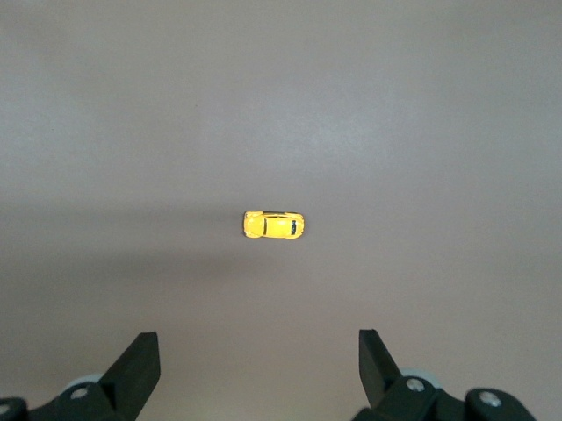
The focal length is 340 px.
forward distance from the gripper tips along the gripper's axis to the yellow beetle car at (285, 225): 431mm
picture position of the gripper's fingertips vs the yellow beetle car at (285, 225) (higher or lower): Lower
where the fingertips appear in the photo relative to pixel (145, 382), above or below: Above
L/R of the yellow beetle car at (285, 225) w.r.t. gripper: Right
